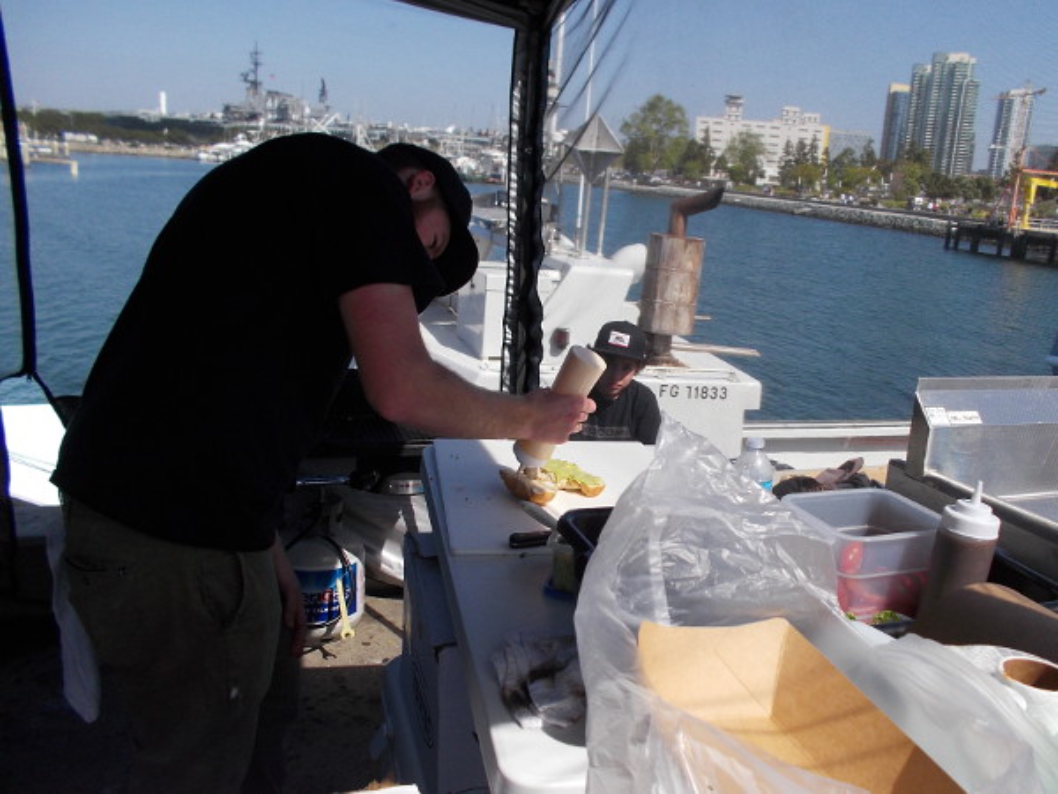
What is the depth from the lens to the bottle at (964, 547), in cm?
103.9
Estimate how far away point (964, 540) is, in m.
1.003
